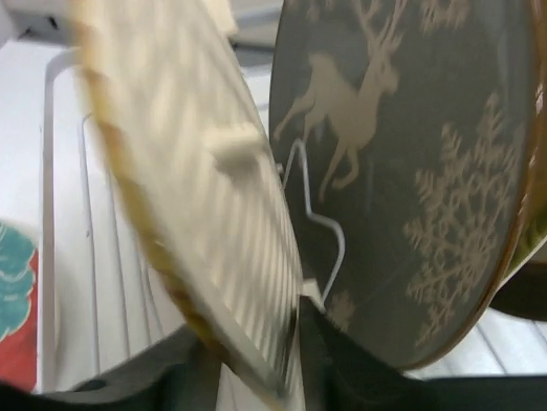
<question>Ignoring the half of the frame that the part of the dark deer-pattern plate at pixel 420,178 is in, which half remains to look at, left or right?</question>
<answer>left</answer>
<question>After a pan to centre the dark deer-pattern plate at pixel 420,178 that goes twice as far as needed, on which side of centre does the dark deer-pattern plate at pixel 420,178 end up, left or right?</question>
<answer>left</answer>
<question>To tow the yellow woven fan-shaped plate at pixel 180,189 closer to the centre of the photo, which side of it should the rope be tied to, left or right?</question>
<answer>right</answer>
